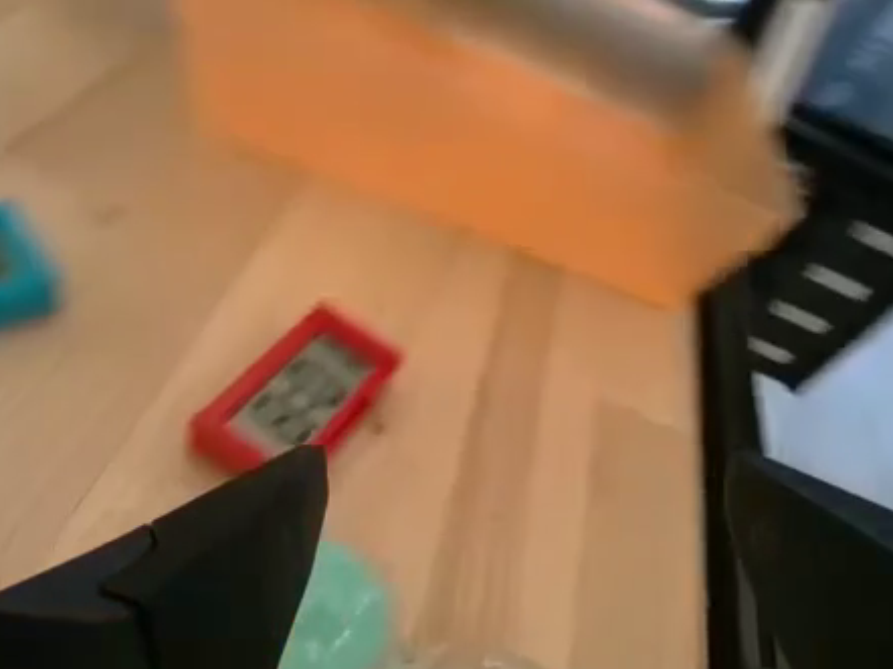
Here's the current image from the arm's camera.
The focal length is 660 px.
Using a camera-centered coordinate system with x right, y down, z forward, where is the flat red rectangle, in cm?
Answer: [-5.1, 0.8, 20.0]
